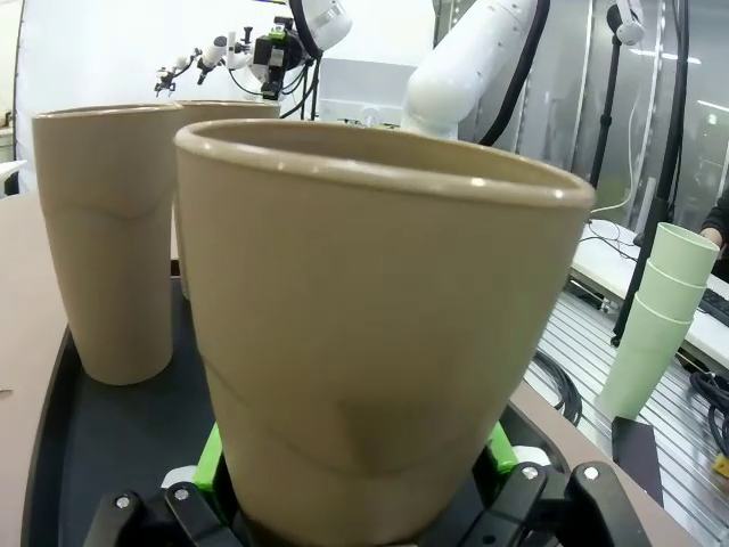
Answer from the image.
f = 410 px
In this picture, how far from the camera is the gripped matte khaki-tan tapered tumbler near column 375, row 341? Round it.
Somewhere near 6 cm.
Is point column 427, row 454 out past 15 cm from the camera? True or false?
false
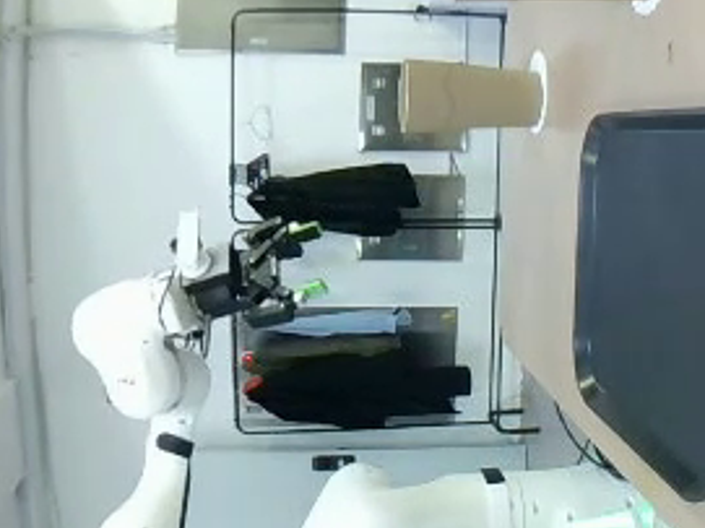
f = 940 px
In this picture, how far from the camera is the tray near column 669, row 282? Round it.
Somewhere near 66 cm.
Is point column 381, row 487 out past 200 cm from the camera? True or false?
false
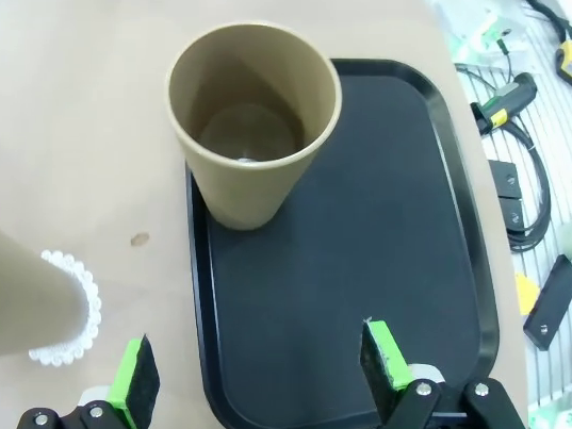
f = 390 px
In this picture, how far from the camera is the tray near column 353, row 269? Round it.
Somewhere near 32 cm.
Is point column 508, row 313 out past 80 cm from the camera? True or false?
false
